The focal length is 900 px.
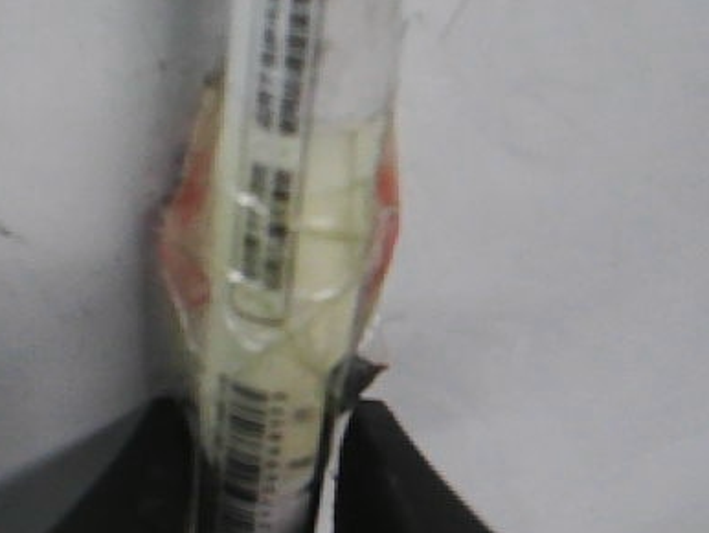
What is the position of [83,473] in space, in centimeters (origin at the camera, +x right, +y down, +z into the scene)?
(-2.7, 2.1, 9.0)

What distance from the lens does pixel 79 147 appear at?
9.5 cm

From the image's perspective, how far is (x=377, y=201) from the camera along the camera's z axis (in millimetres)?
88

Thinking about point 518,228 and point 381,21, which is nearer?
point 381,21

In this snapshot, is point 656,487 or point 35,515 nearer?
point 35,515

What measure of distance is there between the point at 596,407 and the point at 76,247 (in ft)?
0.300

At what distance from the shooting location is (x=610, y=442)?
0.159m

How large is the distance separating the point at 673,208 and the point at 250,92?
0.265ft

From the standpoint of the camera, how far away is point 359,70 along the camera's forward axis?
77 millimetres

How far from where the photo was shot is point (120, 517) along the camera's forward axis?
8.9cm

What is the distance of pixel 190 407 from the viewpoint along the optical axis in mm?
108

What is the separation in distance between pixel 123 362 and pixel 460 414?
0.185ft

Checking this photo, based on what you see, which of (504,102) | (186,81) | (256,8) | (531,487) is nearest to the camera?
(256,8)

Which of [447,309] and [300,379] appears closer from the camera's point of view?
[300,379]

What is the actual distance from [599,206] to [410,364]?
0.114 feet

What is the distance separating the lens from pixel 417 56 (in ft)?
0.352

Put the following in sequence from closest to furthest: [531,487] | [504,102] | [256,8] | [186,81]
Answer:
[256,8] → [186,81] → [504,102] → [531,487]

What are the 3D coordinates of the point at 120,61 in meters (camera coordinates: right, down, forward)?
(-0.024, -0.021, 0.091)

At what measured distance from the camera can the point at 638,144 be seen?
0.127m

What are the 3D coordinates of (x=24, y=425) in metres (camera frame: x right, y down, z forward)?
(-0.040, 0.019, 0.109)

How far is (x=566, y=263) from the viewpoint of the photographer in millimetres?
134

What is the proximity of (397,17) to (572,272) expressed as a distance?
0.063m
